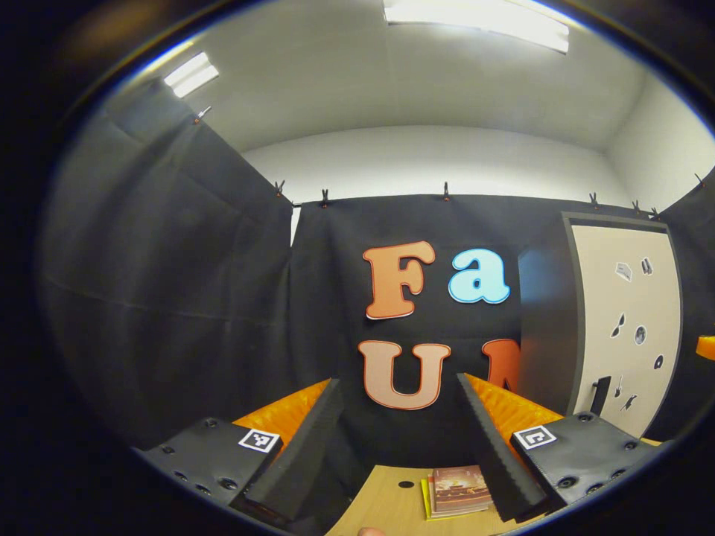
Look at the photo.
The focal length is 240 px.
(1) Compare the depth of the point at column 509, row 366 and the point at column 401, row 377. Which is farther?
Solution: point at column 401, row 377
(2) Can you estimate how far the point at column 509, row 366 is from the point at column 412, row 114 in cm? Leave out the unit.
Solution: 231.6
(3) Could you estimate how far the point at column 480, row 395 is from the camera in cm? Leave out the unit.
Solution: 10.9
(4) Can you tell if the point at column 416, row 353 is closer to the camera than the point at column 412, row 114? (yes/no)
Solution: yes
(5) Could you check which is nearer to the camera, the point at column 457, row 352 or the point at column 316, row 332?
Solution: point at column 457, row 352
